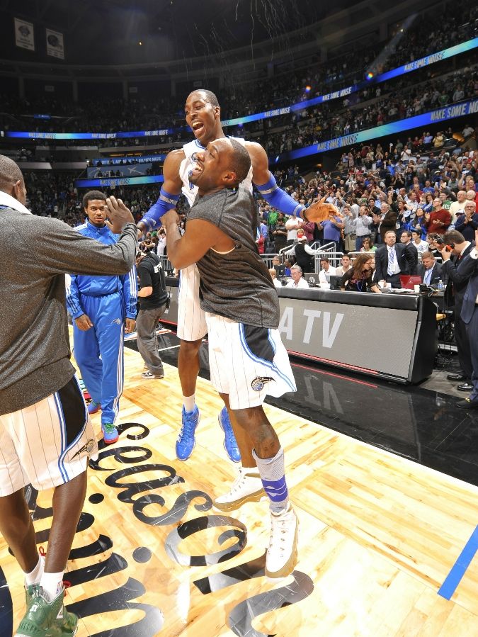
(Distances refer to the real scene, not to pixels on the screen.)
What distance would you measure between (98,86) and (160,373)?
36.5 m

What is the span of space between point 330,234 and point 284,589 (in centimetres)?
916

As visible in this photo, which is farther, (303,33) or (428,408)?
(303,33)

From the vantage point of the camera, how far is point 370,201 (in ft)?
39.7

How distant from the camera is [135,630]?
1594mm

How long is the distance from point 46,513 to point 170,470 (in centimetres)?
80

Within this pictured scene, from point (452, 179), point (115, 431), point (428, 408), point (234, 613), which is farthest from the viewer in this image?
point (452, 179)

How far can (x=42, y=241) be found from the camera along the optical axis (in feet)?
4.43

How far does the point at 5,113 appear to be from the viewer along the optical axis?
3053cm

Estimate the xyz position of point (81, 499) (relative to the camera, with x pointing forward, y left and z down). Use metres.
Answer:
(1.57, 0.62, 0.71)

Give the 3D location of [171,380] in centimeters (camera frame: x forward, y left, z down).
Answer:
(504, 85, 78)

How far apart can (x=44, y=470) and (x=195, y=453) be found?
168cm

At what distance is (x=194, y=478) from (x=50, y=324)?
168 cm

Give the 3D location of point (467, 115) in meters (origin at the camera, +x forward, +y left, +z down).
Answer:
(15.59, -8.93, -7.94)

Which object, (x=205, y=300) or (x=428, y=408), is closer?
(x=205, y=300)

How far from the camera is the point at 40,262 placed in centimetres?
137

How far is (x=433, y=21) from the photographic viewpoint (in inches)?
750

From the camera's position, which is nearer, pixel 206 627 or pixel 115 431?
pixel 206 627

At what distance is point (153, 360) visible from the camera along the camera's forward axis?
509 cm

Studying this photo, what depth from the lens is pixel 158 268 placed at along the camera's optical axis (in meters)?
5.09

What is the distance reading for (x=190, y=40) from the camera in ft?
75.4

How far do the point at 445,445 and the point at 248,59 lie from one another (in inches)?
1094

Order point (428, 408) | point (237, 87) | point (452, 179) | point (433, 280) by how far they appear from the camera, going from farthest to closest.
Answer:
point (237, 87)
point (452, 179)
point (433, 280)
point (428, 408)
